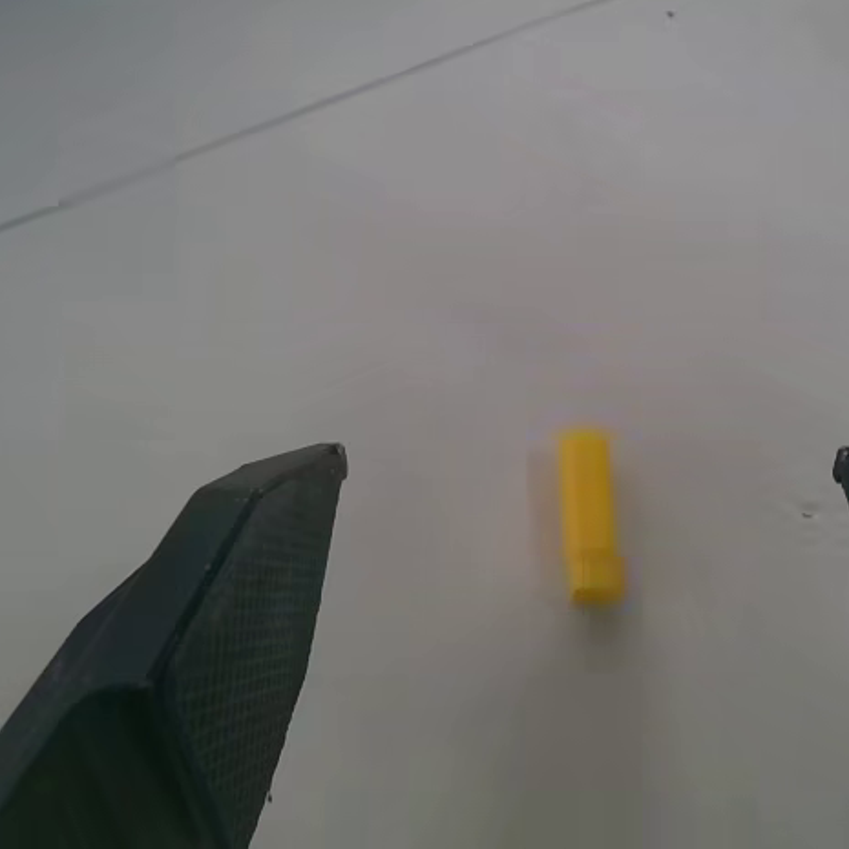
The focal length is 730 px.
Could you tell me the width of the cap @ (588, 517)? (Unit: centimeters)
1.0 cm
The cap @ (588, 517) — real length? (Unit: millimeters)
34 mm
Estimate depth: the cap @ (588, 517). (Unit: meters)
0.134 m
